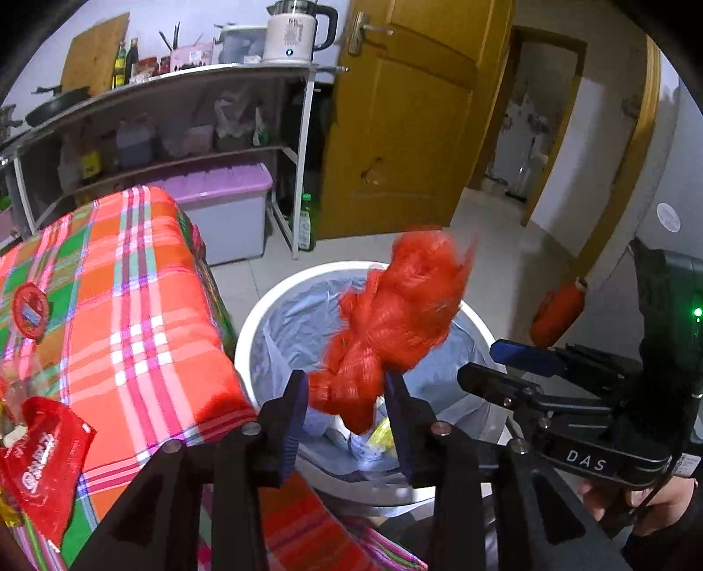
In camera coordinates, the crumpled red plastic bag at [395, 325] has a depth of 12.3 cm.
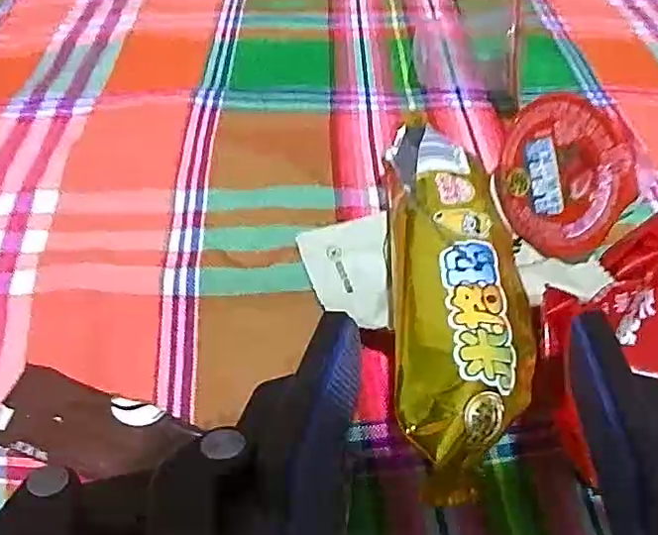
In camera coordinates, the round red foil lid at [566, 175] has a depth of 15.8 cm.
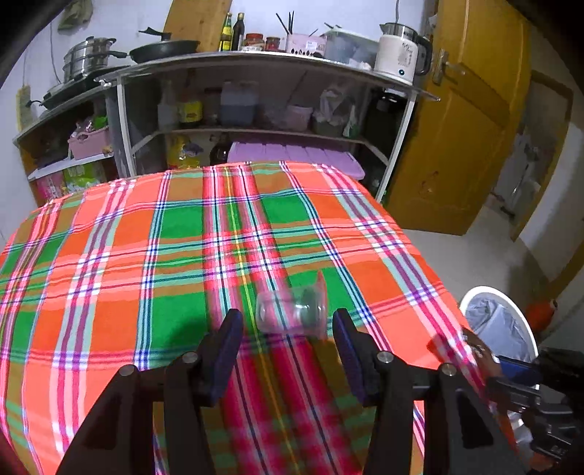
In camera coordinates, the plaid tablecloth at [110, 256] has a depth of 15.8 cm.
